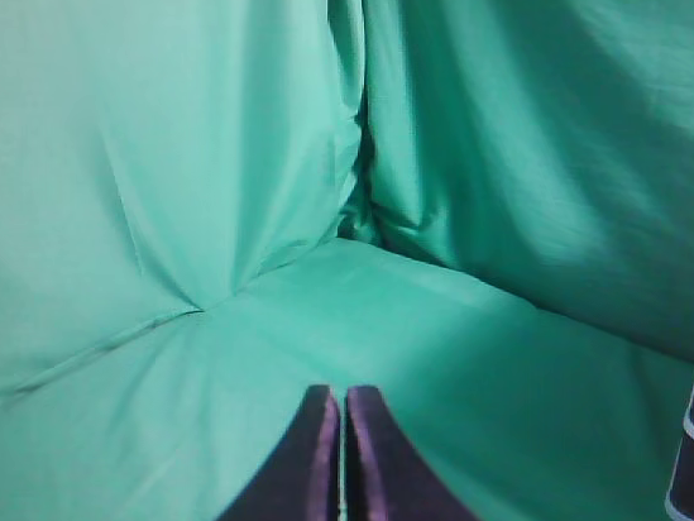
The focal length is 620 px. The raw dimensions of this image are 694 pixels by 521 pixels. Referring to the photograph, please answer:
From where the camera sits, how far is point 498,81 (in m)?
0.680

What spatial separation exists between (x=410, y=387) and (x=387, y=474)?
0.577 m

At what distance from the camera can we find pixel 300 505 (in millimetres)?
76

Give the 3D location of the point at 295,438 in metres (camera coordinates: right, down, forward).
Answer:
(-0.008, 0.026, 0.093)

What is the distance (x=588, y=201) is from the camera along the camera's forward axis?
0.687m

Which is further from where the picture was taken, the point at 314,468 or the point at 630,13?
the point at 630,13

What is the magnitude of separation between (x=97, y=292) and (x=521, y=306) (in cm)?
48.8

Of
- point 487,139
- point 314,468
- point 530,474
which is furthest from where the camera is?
point 487,139

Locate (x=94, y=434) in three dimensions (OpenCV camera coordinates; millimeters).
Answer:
(-235, 161, 583)

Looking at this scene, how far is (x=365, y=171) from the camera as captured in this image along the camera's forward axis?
34.06 inches

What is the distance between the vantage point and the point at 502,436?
601 mm

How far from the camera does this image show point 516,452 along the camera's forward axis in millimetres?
587

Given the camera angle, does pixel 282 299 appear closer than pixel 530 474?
No

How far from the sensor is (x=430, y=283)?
0.801 m

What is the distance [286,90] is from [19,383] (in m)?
0.410

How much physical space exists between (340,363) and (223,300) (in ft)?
0.595

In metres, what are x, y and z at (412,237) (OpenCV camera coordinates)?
(0.091, -0.033, 0.859)

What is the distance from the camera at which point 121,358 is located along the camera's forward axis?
0.668 meters

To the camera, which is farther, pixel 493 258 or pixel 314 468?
pixel 493 258

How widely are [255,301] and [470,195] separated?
0.298m

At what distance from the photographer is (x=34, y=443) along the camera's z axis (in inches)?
22.72

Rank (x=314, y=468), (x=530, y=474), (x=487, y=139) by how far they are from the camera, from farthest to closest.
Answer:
(x=487, y=139)
(x=530, y=474)
(x=314, y=468)

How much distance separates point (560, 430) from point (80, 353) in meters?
0.489
